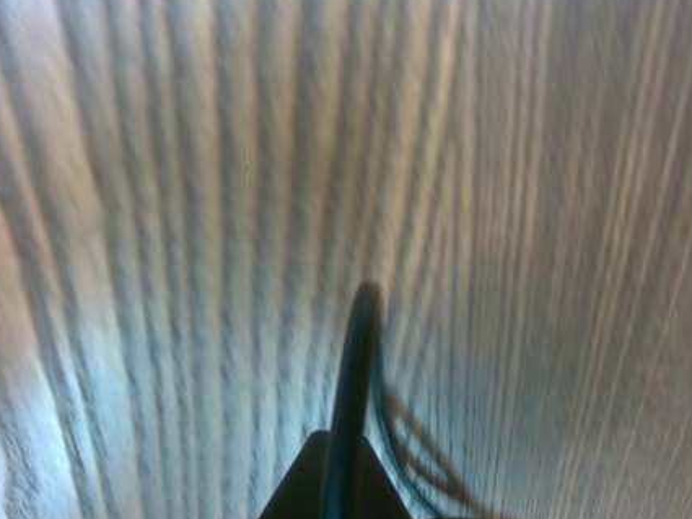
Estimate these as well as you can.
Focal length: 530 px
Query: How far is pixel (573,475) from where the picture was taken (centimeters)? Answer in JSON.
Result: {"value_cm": 15.7}
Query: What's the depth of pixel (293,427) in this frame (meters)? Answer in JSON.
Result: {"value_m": 0.142}
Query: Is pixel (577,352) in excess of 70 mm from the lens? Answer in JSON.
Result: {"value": true}
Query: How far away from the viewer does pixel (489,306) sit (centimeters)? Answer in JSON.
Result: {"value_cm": 12.7}
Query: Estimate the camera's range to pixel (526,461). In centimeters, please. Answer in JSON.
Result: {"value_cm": 15.3}
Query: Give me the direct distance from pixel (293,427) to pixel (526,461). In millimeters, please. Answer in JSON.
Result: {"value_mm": 69}
